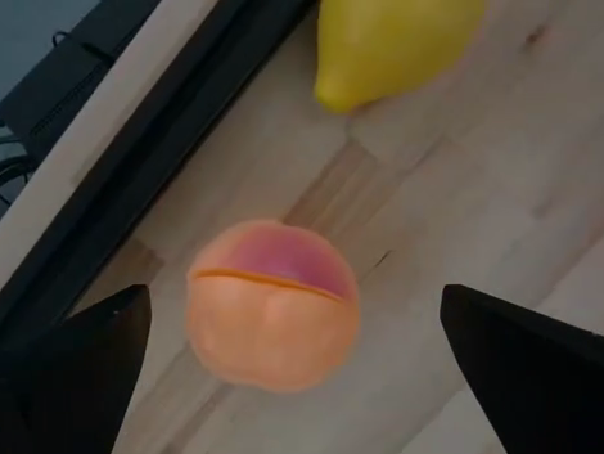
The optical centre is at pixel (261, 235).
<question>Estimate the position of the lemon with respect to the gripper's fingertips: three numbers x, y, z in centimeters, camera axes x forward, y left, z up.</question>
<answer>(0.5, -2.7, 7.2)</answer>
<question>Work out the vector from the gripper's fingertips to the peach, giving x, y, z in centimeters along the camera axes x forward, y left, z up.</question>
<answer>(-0.2, 0.7, 0.2)</answer>
